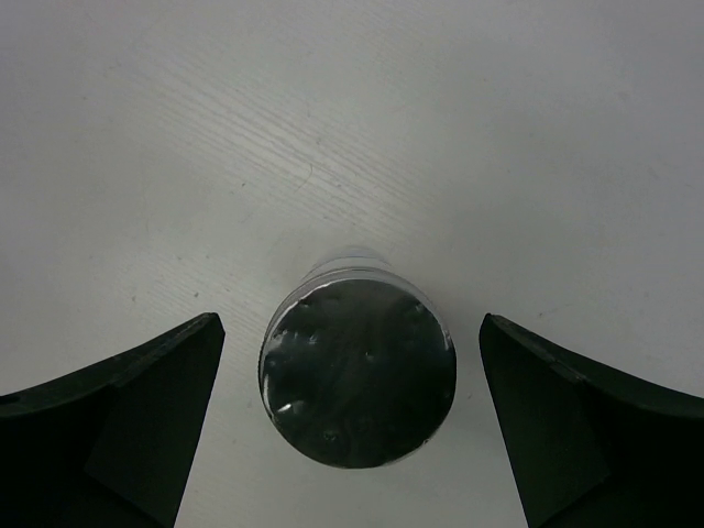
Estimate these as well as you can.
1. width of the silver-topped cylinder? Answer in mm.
55
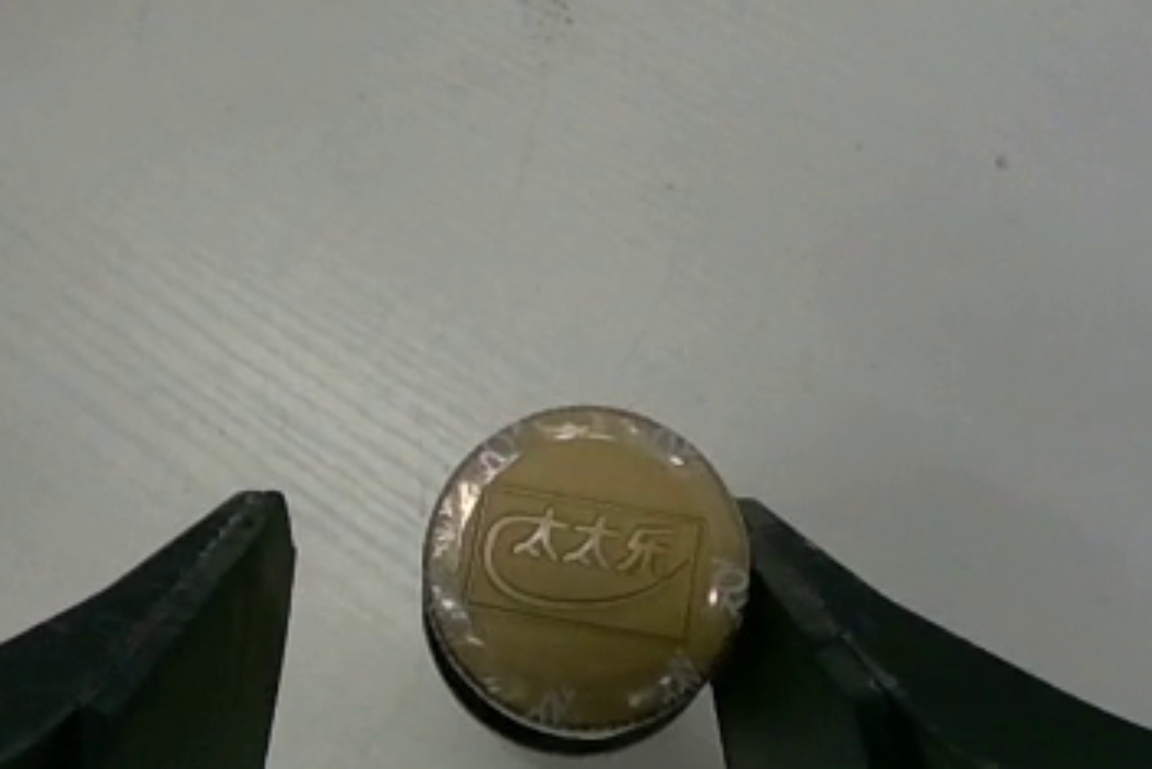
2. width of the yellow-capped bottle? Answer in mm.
27
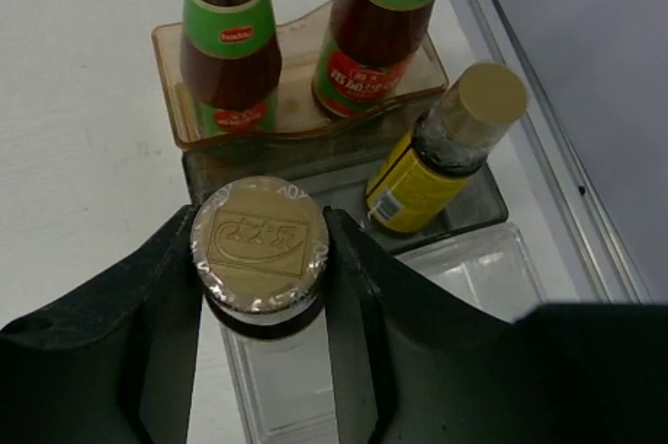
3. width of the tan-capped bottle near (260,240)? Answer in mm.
26
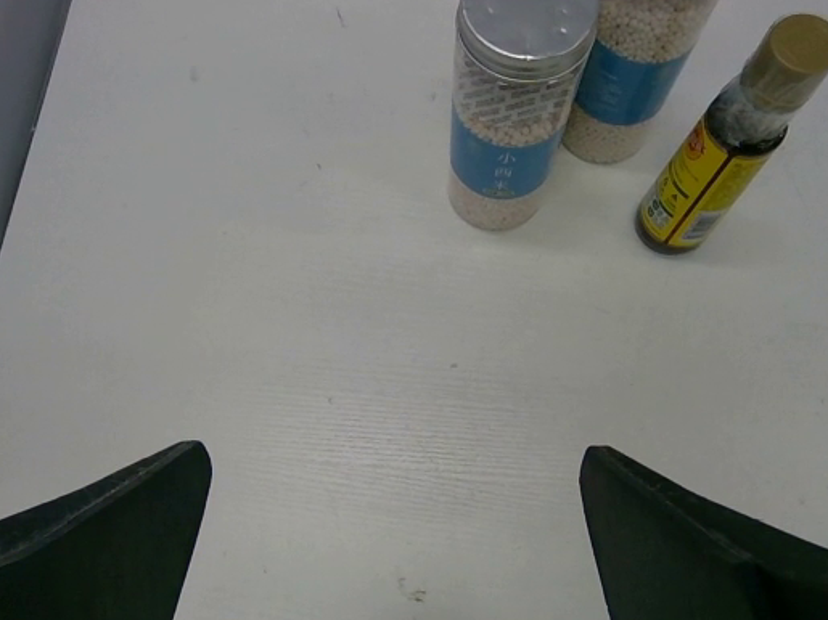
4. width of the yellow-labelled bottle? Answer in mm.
35
